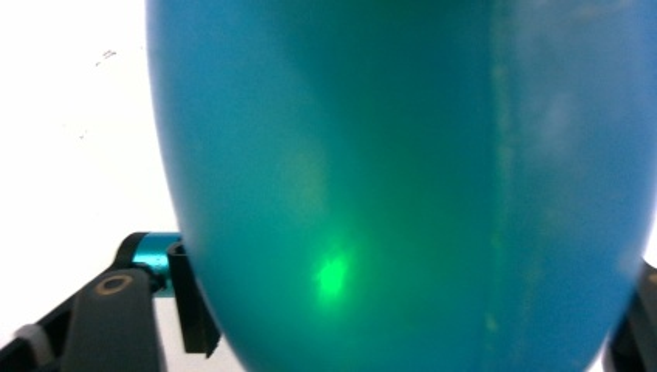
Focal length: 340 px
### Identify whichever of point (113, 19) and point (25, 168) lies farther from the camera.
point (113, 19)

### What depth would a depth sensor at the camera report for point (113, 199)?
7.6 inches

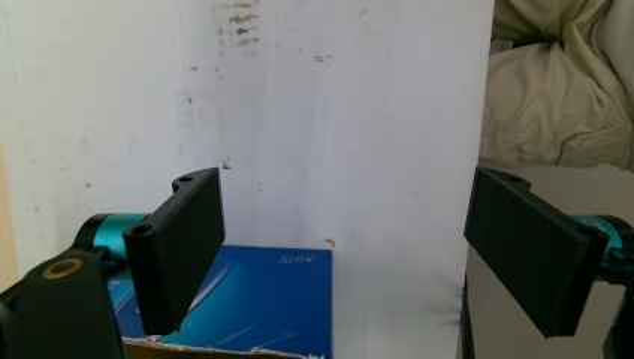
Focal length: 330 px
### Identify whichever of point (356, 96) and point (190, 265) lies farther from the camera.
point (356, 96)

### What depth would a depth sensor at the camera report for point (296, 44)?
12.4 inches

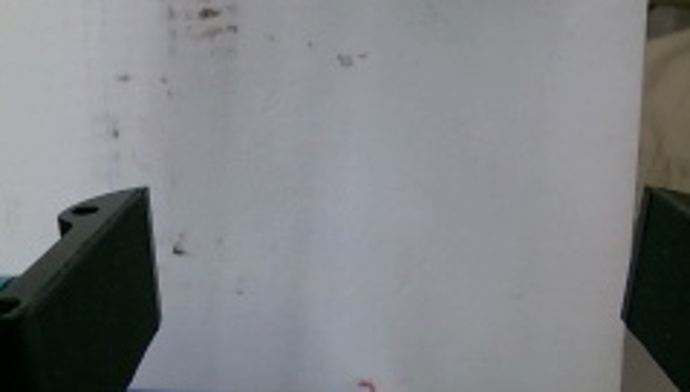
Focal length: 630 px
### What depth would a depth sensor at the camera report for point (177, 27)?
13.9 inches

